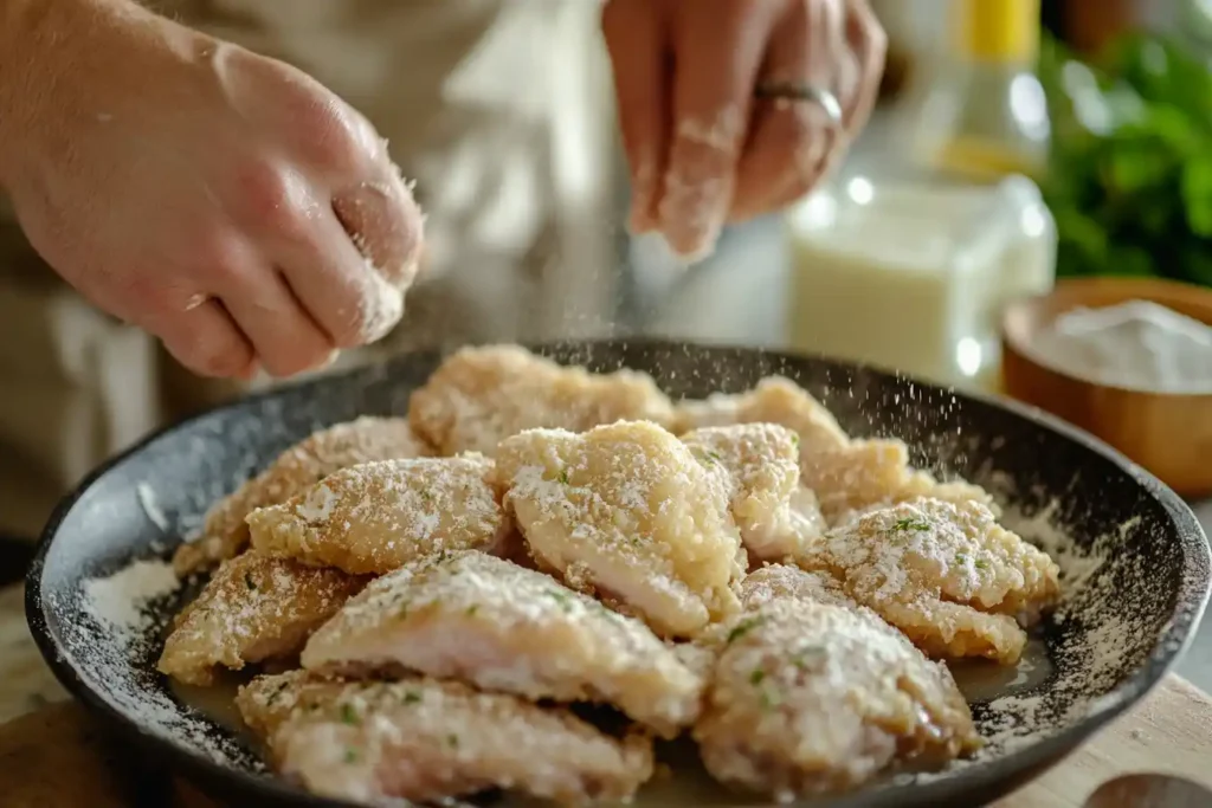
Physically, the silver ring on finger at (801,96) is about 2 cm in length.
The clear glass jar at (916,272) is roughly 9 cm across.
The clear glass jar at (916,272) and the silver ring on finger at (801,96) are 11 cm apart.
